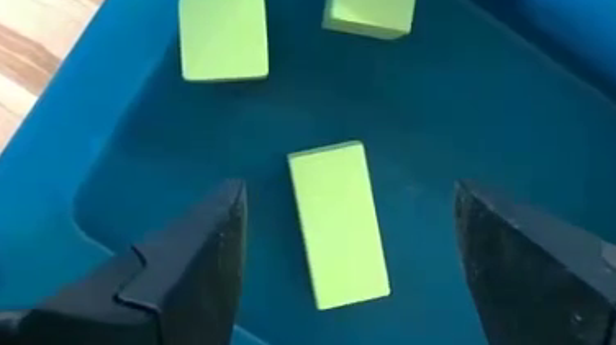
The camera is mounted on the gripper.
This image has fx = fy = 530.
1. For a vector drawn from the yellow-green block at (330, 169) to the small yellow-green cube at (223, 48) in image coordinates, does its horizontal component point left or right?
Left.
2. Counting sideways only, which of the small yellow-green cube at (223, 48) or the yellow-green block at (330, 169) sits farther from the left side of the frame?
The yellow-green block.
